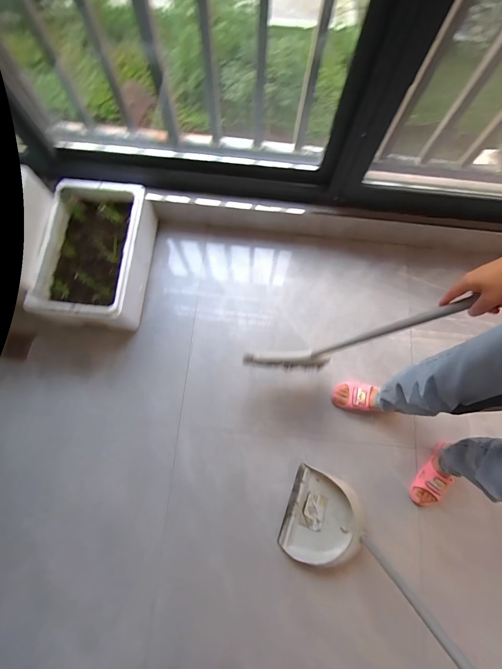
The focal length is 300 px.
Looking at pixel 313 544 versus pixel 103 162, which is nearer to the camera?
pixel 313 544

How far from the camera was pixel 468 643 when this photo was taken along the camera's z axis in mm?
877

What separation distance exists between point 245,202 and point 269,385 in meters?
0.645

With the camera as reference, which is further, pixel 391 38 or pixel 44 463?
pixel 44 463

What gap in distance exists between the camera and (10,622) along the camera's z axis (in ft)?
3.027

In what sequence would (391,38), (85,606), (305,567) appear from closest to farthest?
(391,38) < (305,567) < (85,606)

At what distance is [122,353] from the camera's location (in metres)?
1.063

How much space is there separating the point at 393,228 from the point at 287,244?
389 millimetres

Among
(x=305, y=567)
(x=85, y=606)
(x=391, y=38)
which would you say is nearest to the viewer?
(x=391, y=38)

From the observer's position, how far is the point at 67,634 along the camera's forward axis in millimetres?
921

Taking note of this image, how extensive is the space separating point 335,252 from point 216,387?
2.322 ft

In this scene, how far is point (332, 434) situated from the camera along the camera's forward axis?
0.978 m

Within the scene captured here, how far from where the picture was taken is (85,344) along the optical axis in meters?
1.065

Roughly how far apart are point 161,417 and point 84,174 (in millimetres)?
897

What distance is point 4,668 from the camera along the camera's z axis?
0.867 m

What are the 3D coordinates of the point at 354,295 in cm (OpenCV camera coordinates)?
(39.1, -14.7, 112.5)

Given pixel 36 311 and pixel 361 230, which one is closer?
pixel 36 311

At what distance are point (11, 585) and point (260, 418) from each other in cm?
96.8

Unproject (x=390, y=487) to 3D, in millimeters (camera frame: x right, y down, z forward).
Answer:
(436, 478, 933)

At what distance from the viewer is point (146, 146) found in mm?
998

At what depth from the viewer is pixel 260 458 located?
0.988 m

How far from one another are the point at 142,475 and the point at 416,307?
43.96 inches

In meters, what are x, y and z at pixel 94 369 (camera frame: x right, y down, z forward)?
(-0.564, 0.126, 1.077)
